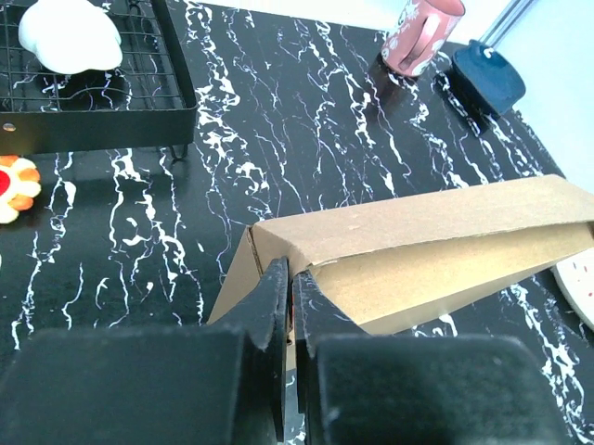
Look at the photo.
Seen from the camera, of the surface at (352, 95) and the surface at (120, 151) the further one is the surface at (352, 95).
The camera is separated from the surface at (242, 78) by 493mm.
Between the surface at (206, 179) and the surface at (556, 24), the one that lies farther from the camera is the surface at (556, 24).
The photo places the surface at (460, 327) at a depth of 405mm.
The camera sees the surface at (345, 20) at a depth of 659mm.
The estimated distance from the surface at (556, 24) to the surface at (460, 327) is 652mm.
